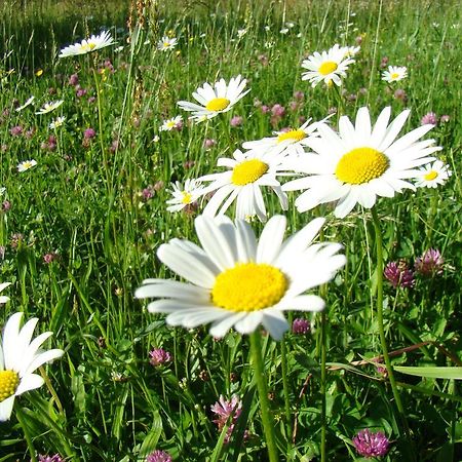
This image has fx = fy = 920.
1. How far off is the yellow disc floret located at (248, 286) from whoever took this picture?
The depth is 21.3 cm.
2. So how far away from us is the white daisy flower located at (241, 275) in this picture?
Roughly 21.9 cm from the viewpoint.
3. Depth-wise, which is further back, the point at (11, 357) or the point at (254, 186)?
The point at (254, 186) is more distant.
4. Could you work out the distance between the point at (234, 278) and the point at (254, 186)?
The distance is about 9.0 cm.
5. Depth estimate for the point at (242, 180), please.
Close to 31.0 cm.
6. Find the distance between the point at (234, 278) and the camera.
That's 21.8 cm.
